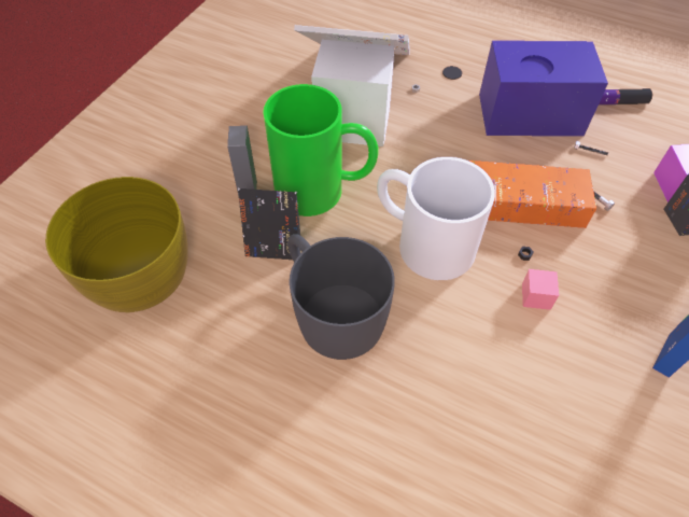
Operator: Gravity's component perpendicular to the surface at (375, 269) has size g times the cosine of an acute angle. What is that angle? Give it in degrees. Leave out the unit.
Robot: 87
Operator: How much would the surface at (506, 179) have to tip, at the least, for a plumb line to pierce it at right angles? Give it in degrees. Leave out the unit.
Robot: 0
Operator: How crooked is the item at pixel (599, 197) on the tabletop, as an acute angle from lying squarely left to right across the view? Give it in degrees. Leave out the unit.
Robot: 53
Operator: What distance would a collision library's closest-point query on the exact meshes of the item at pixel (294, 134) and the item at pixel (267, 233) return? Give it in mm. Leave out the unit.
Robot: 35
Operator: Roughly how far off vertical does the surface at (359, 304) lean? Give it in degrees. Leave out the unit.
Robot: 90
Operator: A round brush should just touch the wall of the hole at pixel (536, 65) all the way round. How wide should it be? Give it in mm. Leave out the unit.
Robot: 36
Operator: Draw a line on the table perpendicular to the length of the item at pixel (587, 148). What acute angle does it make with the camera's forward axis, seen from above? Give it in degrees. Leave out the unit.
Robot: 23
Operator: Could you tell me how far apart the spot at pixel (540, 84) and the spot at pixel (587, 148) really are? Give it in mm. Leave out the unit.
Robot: 100
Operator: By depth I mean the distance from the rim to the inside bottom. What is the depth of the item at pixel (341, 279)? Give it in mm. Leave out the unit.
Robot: 70
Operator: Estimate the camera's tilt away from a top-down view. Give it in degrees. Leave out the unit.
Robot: 34
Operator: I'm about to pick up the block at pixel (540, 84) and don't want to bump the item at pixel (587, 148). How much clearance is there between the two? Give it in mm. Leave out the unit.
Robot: 14
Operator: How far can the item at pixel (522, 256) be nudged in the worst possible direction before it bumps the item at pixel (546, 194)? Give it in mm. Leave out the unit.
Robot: 34
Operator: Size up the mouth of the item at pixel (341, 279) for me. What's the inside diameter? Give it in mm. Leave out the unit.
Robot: 85
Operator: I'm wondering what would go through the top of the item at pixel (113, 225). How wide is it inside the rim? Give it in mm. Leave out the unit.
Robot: 115
